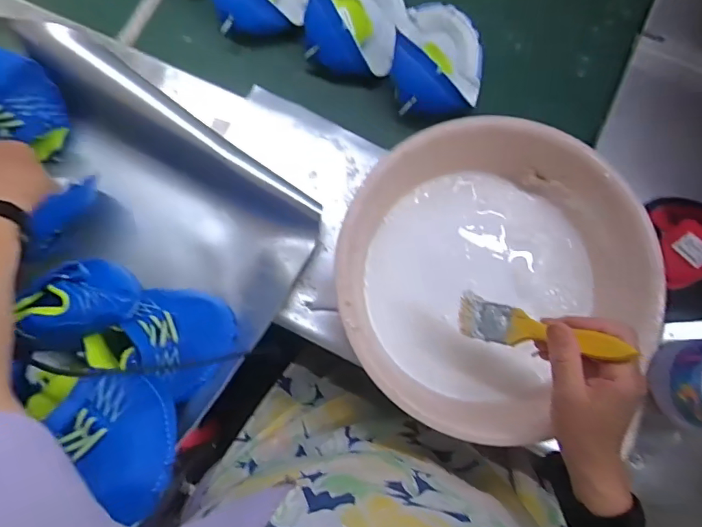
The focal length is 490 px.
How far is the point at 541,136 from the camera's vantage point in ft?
1.57

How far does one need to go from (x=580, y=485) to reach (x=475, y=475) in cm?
15.4

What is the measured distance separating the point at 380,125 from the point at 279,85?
160mm

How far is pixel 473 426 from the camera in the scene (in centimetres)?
45.5

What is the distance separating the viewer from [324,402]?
0.60m

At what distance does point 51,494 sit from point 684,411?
573mm

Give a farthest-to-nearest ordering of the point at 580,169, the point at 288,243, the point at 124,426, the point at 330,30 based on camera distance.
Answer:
the point at 330,30, the point at 288,243, the point at 580,169, the point at 124,426

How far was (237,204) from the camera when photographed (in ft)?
1.84

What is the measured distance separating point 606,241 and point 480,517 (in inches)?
11.98

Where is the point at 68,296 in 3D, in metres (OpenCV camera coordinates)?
(-0.258, 0.030, 0.449)

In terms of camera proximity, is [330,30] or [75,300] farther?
[330,30]

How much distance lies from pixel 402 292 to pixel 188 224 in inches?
10.34

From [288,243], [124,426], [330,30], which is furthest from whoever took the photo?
[330,30]

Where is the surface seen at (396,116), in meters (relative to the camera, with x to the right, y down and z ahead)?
(0.058, -0.188, 0.628)

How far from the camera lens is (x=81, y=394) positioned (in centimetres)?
42.7

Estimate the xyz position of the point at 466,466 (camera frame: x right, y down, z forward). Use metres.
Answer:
(0.128, 0.226, 0.545)

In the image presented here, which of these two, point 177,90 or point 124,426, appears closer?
point 124,426

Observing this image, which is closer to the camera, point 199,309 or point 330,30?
point 199,309

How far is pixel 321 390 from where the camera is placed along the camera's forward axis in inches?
24.21

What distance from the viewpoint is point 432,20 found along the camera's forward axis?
0.65 metres

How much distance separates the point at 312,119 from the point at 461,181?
8.17 inches

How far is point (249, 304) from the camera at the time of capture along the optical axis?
561 mm

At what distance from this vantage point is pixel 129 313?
48.2cm
